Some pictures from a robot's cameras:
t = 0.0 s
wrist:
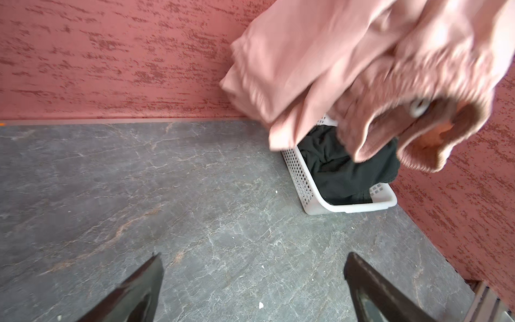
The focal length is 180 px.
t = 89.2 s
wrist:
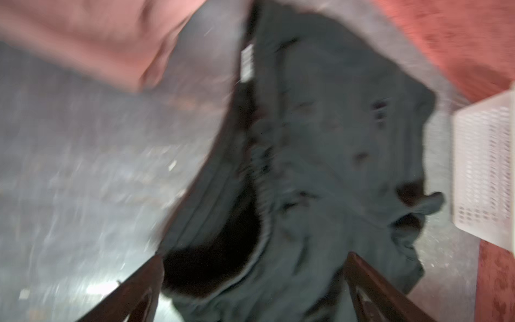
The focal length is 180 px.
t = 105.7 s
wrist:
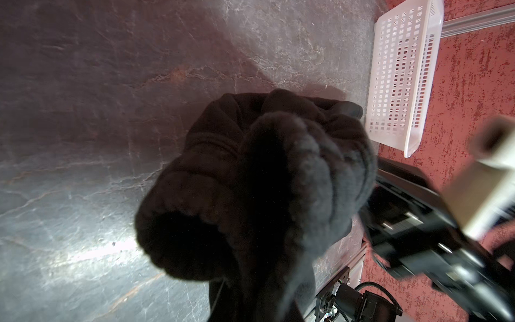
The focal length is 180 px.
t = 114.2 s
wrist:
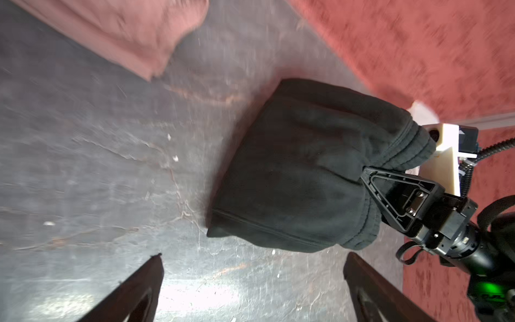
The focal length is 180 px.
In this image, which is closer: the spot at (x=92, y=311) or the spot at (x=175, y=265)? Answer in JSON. {"value": "spot at (x=92, y=311)"}
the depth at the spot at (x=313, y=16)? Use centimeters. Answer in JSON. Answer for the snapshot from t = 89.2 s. {"value_cm": 26.0}
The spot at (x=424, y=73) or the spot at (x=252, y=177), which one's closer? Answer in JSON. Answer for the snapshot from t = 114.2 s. {"value": "spot at (x=252, y=177)"}
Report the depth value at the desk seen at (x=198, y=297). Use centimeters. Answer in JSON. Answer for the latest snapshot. {"value_cm": 26.3}
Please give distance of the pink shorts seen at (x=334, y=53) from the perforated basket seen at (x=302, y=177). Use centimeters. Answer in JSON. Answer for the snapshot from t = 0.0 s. {"value_cm": 30.3}
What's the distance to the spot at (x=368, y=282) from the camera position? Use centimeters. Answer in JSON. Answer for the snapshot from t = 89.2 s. {"value_cm": 7.7}
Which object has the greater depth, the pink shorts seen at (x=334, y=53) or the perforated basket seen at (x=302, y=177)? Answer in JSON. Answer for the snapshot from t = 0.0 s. {"value": "perforated basket"}
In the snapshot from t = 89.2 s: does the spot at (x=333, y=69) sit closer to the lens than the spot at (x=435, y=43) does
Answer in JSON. {"value": true}
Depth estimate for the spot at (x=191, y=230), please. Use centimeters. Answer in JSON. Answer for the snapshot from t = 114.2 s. {"value_cm": 26.3}
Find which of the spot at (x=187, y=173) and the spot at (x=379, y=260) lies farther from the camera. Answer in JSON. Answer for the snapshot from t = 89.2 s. {"value": "spot at (x=379, y=260)"}
